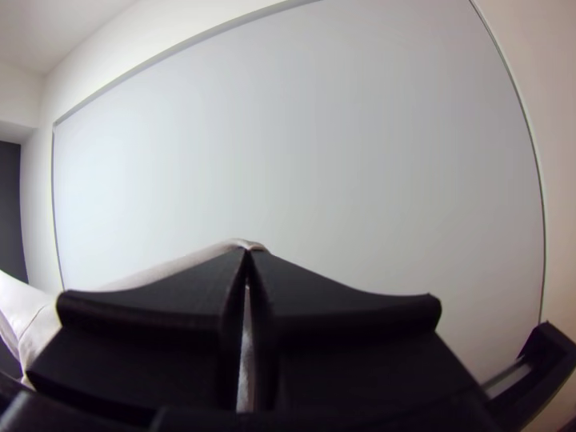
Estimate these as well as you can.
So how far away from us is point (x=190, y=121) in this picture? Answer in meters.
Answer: The camera is 0.738 meters from point (x=190, y=121).
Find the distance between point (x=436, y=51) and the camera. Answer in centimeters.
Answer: Approximately 54.6 centimeters.
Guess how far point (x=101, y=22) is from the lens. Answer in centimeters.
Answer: 87.0 centimeters.
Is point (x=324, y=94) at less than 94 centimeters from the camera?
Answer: Yep.
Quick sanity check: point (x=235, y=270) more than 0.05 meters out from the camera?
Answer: Yep.
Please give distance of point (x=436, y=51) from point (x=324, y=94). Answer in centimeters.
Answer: 34.0 centimeters
